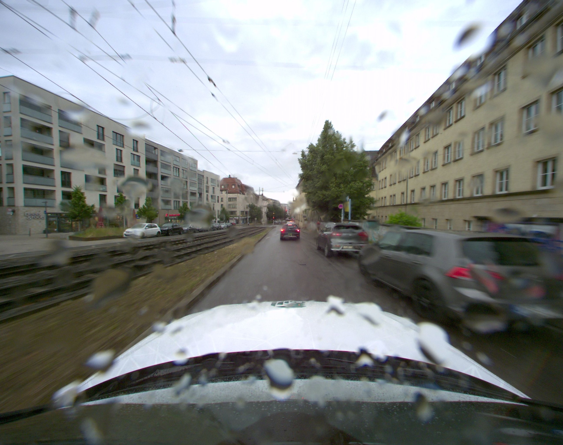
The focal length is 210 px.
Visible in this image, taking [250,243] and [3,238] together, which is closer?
[250,243]

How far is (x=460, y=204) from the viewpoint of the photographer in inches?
797

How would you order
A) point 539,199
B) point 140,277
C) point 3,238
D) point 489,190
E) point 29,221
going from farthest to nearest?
point 29,221 > point 3,238 > point 489,190 > point 539,199 > point 140,277

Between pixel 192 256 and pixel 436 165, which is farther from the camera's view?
pixel 436 165

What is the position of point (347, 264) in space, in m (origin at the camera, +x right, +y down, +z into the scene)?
(2.52, 1.73, 8.59)

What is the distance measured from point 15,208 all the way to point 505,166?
5115cm

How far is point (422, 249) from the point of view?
3.56 m

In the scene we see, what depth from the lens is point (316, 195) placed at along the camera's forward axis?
23.5 meters

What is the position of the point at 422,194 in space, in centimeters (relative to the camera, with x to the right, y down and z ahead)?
(1822, -349, 2795)

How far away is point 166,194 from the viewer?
51464 mm

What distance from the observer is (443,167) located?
23.2m

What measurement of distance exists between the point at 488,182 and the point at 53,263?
27.2m

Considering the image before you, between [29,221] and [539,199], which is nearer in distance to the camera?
[539,199]

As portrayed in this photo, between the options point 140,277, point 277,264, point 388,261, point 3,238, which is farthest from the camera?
point 3,238

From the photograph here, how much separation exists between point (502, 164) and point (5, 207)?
52.9 meters

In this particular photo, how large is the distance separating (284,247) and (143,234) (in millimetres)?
16376

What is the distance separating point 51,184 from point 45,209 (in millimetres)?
3459

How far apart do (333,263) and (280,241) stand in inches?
372

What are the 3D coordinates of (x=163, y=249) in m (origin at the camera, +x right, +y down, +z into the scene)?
(-6.74, 1.55, 11.59)

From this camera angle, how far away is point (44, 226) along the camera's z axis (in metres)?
28.7

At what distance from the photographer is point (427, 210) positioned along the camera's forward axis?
26460mm

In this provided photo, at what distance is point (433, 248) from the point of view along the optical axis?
343cm

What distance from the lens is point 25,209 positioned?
26.8 metres
